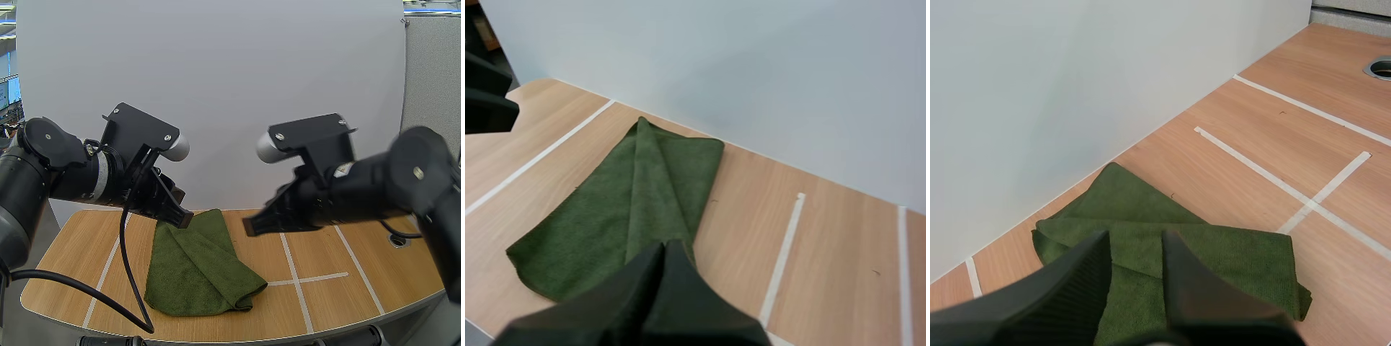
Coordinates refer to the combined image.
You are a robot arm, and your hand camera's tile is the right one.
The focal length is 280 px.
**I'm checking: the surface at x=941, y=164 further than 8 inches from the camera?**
yes

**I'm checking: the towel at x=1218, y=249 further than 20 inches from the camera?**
no

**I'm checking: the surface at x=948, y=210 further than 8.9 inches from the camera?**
yes

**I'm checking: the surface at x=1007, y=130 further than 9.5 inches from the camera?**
yes

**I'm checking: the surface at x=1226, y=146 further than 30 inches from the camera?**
no

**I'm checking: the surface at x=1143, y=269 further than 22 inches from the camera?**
no

